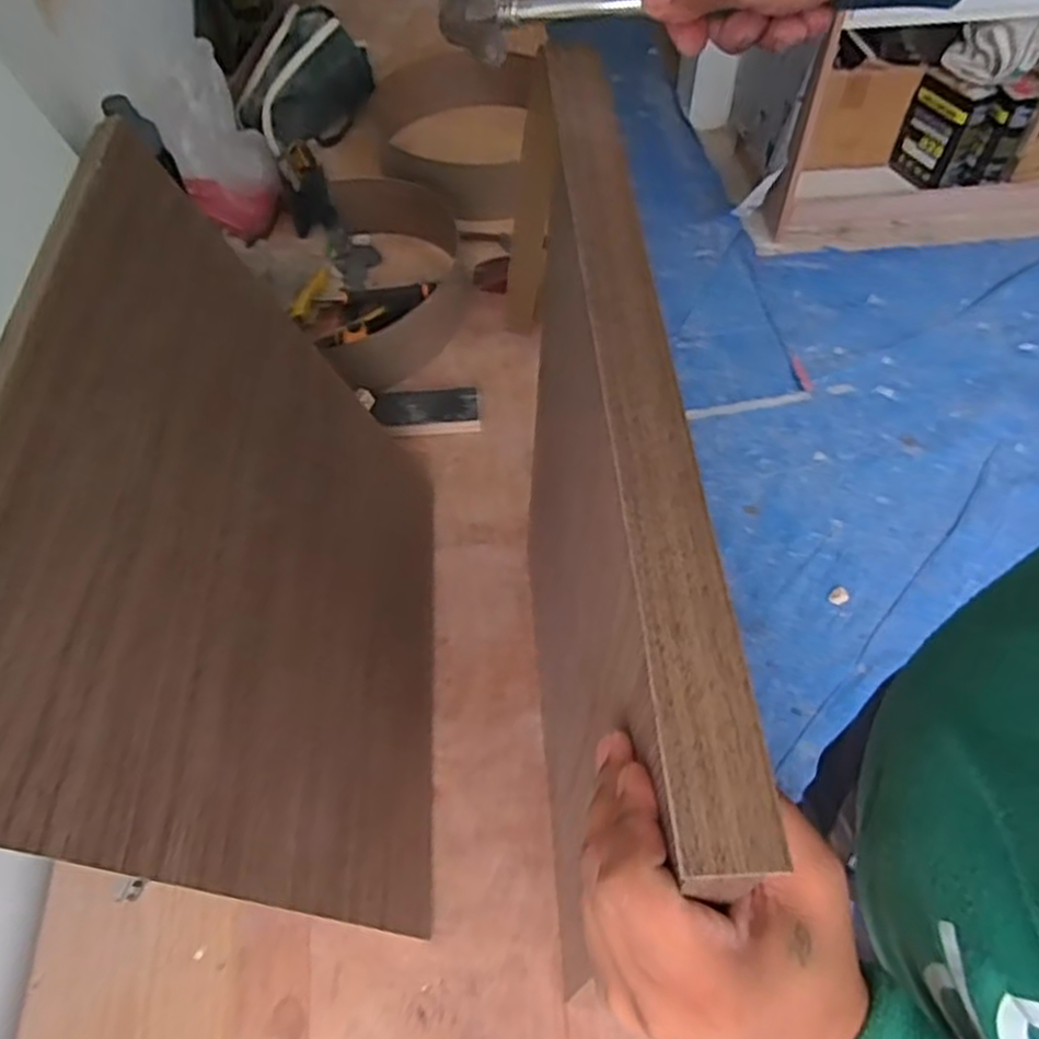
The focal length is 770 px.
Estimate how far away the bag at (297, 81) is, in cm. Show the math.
Edges: (348, 29), (269, 149)
True span ≈ 24.3 cm
Apparent span = sqrt((348 - 269)^2 + (149 - 29)^2) = 144 px
Depth = focal length * true span / apparent span = 770 * 24.3 / 144 = 129.9 cm
